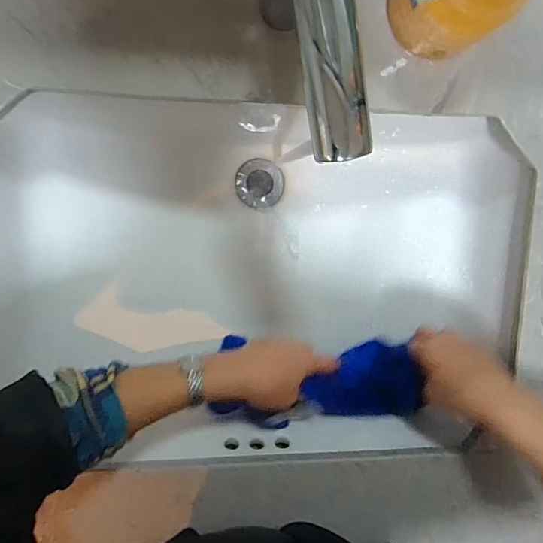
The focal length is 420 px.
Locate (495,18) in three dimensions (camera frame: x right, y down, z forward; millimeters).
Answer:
(166, -187, 304)

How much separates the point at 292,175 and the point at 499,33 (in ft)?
0.842

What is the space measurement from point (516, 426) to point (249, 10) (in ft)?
1.356

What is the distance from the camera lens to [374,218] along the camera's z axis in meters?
0.528

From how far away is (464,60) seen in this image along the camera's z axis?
373 mm

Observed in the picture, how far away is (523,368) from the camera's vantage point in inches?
16.94

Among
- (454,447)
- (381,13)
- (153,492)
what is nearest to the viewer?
(381,13)

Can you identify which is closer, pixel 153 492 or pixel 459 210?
pixel 153 492

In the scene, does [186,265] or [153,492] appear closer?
[153,492]

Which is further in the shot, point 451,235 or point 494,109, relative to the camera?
point 451,235

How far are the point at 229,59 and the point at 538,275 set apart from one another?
1.170 ft

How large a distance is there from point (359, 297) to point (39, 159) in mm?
390

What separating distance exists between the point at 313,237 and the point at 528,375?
0.902ft

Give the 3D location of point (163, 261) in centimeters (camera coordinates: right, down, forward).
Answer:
(-13.1, -1.3, 51.5)

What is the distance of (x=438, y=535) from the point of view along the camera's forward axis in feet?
1.492

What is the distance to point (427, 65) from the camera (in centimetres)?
37.0

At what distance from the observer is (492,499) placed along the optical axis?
454 mm

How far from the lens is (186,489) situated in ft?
1.344

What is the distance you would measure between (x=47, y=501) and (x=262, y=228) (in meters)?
0.357

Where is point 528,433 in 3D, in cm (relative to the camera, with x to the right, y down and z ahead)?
(21.0, 13.2, 35.4)

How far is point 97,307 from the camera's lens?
48.2 cm

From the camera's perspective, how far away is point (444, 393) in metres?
0.403

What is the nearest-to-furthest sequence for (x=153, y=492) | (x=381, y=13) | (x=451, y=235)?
(x=381, y=13)
(x=153, y=492)
(x=451, y=235)
